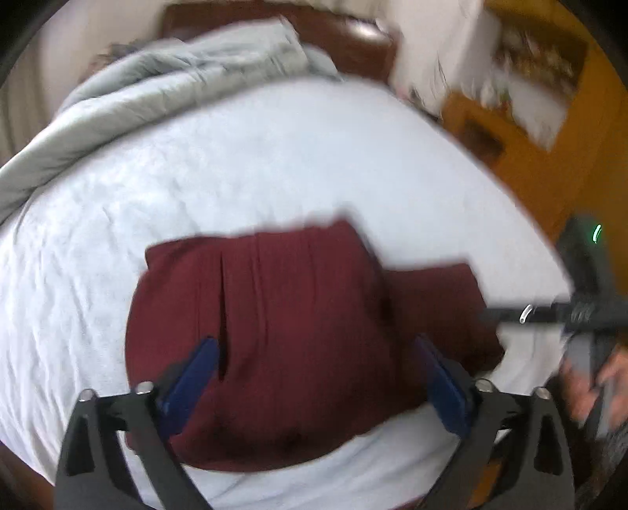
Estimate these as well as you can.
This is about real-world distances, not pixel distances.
The distance from the spot at (386,163) to the spot at (462,88) is 1892 mm.
The camera is separated from the spot at (107,280) by 195 mm.
In this photo, of the spot at (378,91) and the spot at (418,131), the one closer to the camera is the spot at (418,131).
The distance from the spot at (189,97) to the spot at (378,91) is 1009 mm.
The picture puts the spot at (386,163) at a depth of 470 mm.
